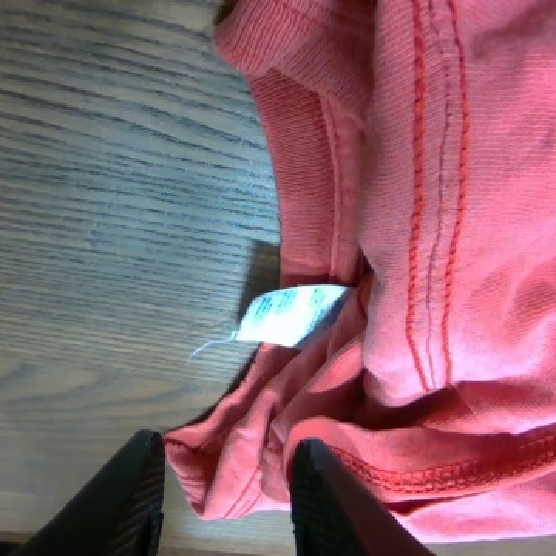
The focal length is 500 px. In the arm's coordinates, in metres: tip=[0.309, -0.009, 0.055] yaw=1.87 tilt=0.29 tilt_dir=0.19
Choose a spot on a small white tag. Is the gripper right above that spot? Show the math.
Small white tag: pixel (289, 311)
Going straight down, the gripper lands at: (236, 244)
Gap right in the image ≈ 0.017 m
Gap up in the image ≈ -0.023 m
Image right, in the arm's axes = (cos(yaw), sin(yaw)) = (cos(1.87), sin(1.87)) = (-0.295, 0.956)
Image up, in the arm's axes = (-sin(yaw), cos(yaw)) = (-0.956, -0.295)
Move = gap right * image right + gap up * image up = 0.017 * (-0.295, 0.956) + (-0.023) * (-0.956, -0.295) = (0.017, 0.023) m
Goal = tip + move = (0.309, -0.009) + (0.017, 0.023) = (0.326, 0.014) m
Distance to move = sqrt(0.017^2 + 0.023^2) = 0.029 m
Lined up (within 0.02 m)? 0.029 >= 0.02, so no
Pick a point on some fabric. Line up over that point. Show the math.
Fabric: pixel (496, 128)
Going straight down, the gripper lands at: (236, 244)
Gap right in the image ≈ 0.047 m
Gap up in the image ≈ 0.048 m
Image right, in the arm's axes = (cos(yaw), sin(yaw)) = (cos(1.87), sin(1.87)) = (-0.295, 0.956)
Image up, in the arm's axes = (-sin(yaw), cos(yaw)) = (-0.956, -0.295)
Move = gap right * image right + gap up * image up = 0.047 * (-0.295, 0.956) + 0.048 * (-0.956, -0.295) = (-0.060, 0.031) m
Goal = tip + move = (0.309, -0.009) + (-0.060, 0.031) = (0.249, 0.022) m
Distance to move = sqrt((-0.060)^2 + 0.031^2) = 0.068 m
Lined up already (within 0.02 m)? 0.068 >= 0.02, so no
